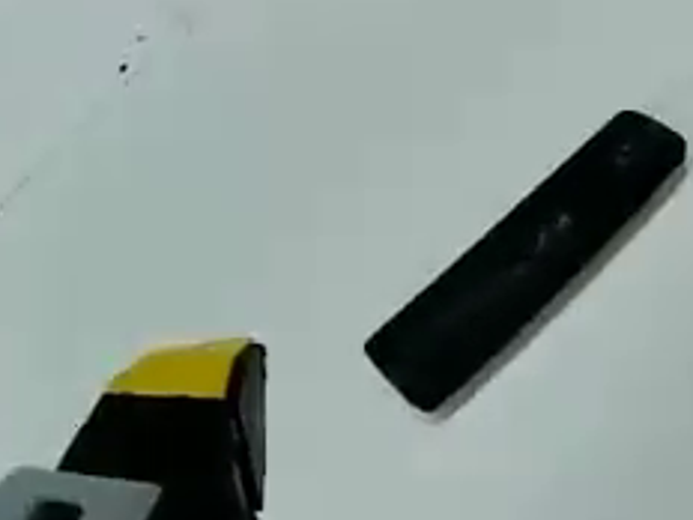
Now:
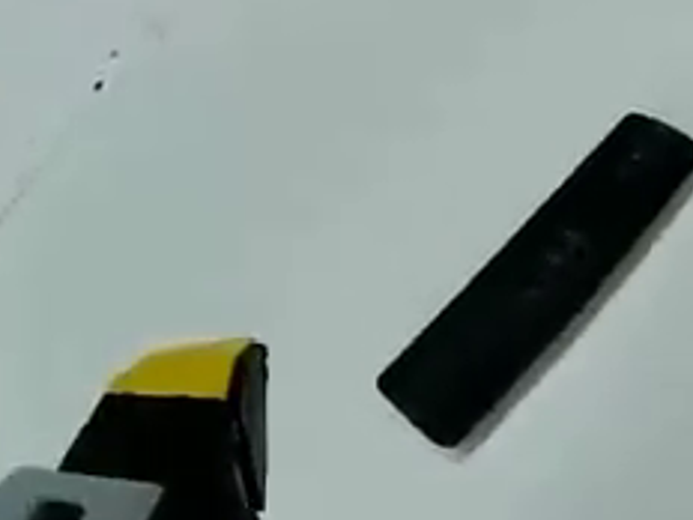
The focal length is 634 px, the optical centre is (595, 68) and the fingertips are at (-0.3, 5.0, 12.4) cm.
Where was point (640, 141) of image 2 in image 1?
[631, 136]
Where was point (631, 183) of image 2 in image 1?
[620, 173]
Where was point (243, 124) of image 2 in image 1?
[259, 112]
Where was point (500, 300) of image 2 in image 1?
[489, 274]
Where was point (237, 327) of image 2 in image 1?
[234, 327]
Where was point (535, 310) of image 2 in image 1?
[521, 284]
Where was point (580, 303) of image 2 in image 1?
[566, 278]
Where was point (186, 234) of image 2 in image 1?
[197, 215]
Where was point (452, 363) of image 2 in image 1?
[439, 330]
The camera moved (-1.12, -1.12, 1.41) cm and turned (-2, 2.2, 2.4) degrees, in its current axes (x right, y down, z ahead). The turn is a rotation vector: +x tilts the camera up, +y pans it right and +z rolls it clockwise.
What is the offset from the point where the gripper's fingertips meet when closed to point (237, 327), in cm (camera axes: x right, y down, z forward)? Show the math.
Match in image 1: (234, 327)
Lens distortion: too large to triangulate
Depth ≈ 21.9 cm
Right of the camera ≈ -15.0 cm
Down from the camera ≈ 10.8 cm
From the fingertips = (right, down, depth) - fingertips = (-15.0, 10.8, 21.9) - (-0.3, 5.0, 12.4) = (-14.7, 5.8, 9.5) cm
Would closing now pinch that exact spot? no
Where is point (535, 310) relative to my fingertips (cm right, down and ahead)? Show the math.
Match in image 1: (521, 284)
Lens distortion: small
With the camera's turn undone = (521, 284) rotated by (2, -2.2, -2.4) degrees = (506, 264)
Parallax in y = 264 - 310 = -46 px
Pixels from centre = 264 - 68 = 196 px
Depth = (focal length * move down - pixels from centre * move ahead) / parallax = (634 * (-1.12) - 196 * 1.41) / (-46) = (-710.08 - 276.36) / (-46) = -986.44 / (-46) = 21.4 cm
Right of the camera ≈ -2.1 cm
Down from the camera ≈ 8.6 cm
From the fingertips = (right, down, depth) - fingertips = (-2.1, 8.6, 21.4) - (-0.3, 5.0, 12.4) = (-1.8, 3.6, 9.0) cm
Would closing now pinch that exact spot? no
